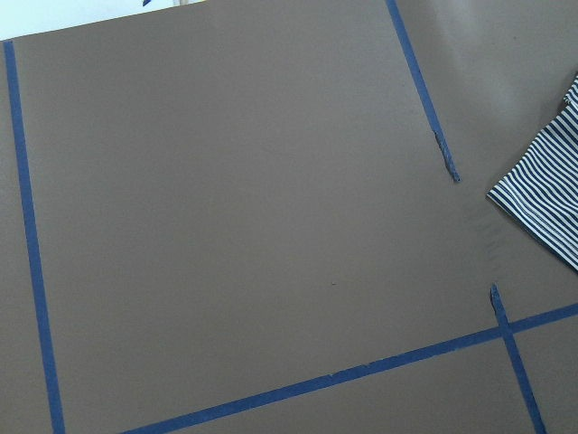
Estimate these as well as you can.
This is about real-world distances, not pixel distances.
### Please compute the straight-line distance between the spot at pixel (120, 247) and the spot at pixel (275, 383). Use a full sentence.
The distance from the spot at pixel (120, 247) to the spot at pixel (275, 383) is 7.4 in.

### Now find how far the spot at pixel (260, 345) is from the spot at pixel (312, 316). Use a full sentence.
The distance of the spot at pixel (312, 316) from the spot at pixel (260, 345) is about 2.1 in.

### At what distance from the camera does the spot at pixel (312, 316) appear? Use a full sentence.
The depth of the spot at pixel (312, 316) is 15.1 in.

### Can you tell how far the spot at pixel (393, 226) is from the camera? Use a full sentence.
The spot at pixel (393, 226) sits 15.9 in from the camera.

